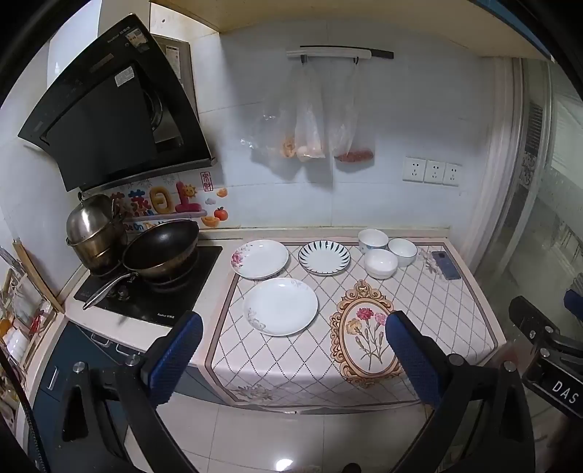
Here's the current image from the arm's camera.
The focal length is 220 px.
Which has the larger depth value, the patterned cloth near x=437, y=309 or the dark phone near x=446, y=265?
The dark phone, I'd say.
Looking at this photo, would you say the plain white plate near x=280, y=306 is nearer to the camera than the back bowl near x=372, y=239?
yes
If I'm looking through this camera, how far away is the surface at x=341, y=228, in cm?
It's 86.1 centimetres away.
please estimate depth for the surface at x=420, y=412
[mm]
Close to 829 millimetres.
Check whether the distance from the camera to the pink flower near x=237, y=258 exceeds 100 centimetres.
no
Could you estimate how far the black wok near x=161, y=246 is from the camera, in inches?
30.5 inches.
